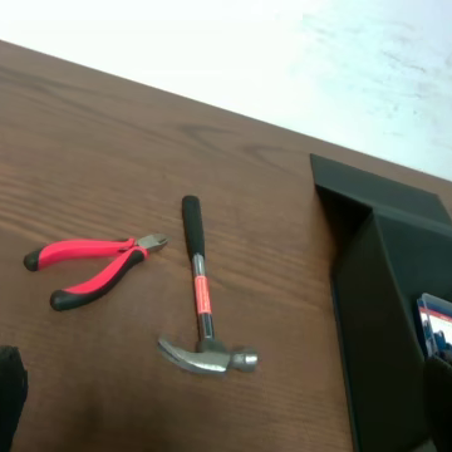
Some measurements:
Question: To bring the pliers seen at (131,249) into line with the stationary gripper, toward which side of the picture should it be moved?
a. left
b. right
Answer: b

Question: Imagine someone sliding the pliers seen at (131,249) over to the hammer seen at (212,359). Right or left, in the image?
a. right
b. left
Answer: a

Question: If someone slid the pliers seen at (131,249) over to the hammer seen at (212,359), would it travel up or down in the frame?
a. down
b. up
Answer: a

